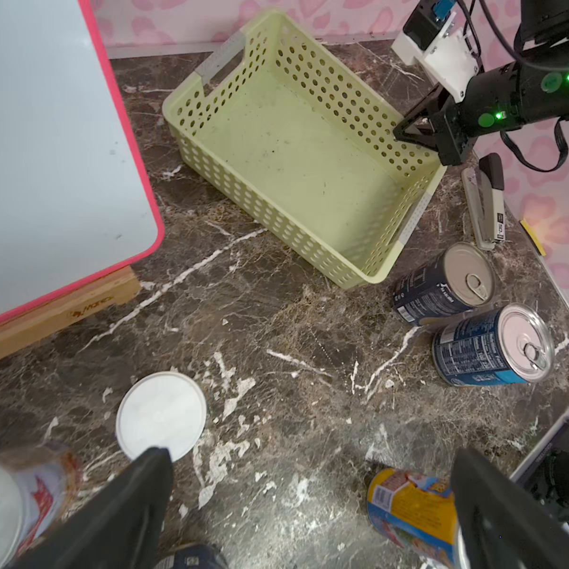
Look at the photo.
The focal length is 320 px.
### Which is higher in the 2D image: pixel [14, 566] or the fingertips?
The fingertips

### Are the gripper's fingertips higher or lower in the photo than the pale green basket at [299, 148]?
Lower

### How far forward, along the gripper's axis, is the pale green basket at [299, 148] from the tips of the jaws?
Around 44 cm

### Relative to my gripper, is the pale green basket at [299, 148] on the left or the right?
Left

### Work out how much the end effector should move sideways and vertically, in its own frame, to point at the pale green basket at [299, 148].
2 cm to the left, 4 cm up

